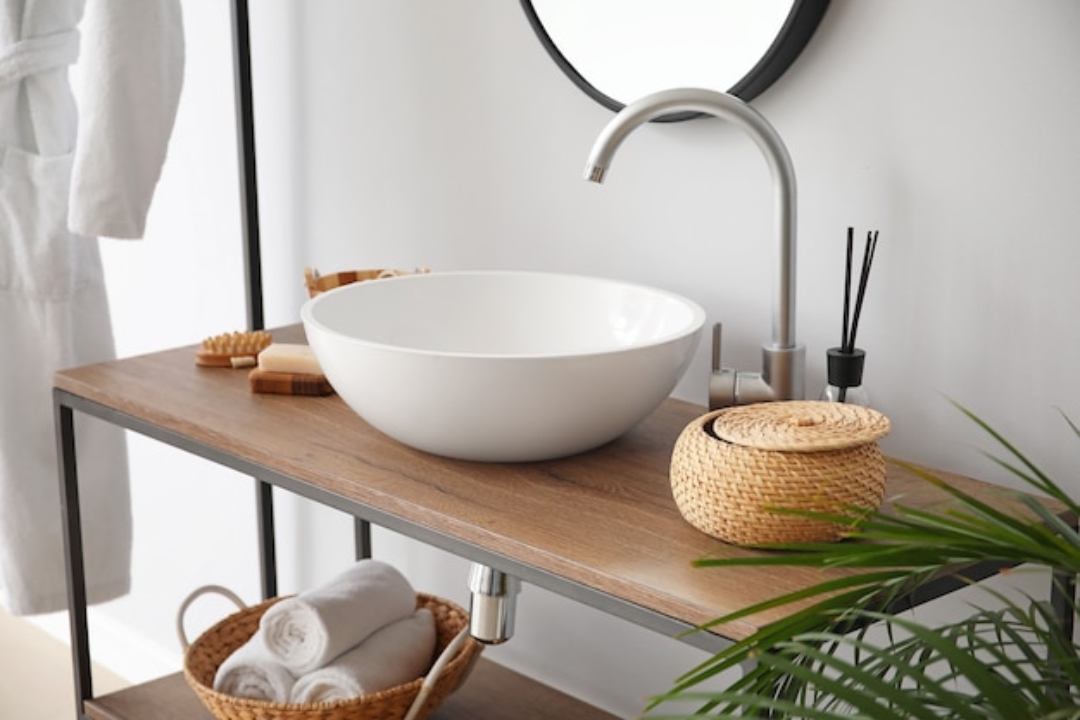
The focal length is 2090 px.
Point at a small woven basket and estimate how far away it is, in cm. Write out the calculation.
Position in the image: (778, 470)
Endpoints: (671, 484), (882, 456)
Size in the image = √((882 - 671)² + (484 - 456)²) = 213 px
True size ≈ 19.6 cm
Distance = focal length × true size / size in the image = 2090 × 19.6 / 213 = 192.3 cm
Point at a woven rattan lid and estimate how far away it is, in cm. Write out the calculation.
Position in the image: (801, 425)
Endpoints: (713, 425), (887, 425)
Size in the image = 887 - 713 = 174 px
True size ≈ 16.5 cm
Distance = focal length × true size / size in the image = 2090 × 16.5 / 174 = 198.2 cm
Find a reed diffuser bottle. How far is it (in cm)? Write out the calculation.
Position in the image: (847, 349)
Endpoints: (842, 401), (866, 233)
Size in the image = √((866 - 842)² + (401 - 233)²) = 170 px
True size ≈ 17.7 cm
Distance = focal length × true size / size in the image = 2090 × 17.7 / 170 = 217.6 cm
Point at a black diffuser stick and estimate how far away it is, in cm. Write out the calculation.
Position in the image: (847, 287)
Endpoints: (844, 351), (851, 228)
Size in the image = √((851 - 844)² + (351 - 228)²) = 123 px
True size ≈ 12.7 cm
Distance = focal length × true size / size in the image = 2090 × 12.7 / 123 = 215.8 cm
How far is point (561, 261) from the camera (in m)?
2.644
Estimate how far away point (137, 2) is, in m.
2.649
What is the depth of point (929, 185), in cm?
223.4
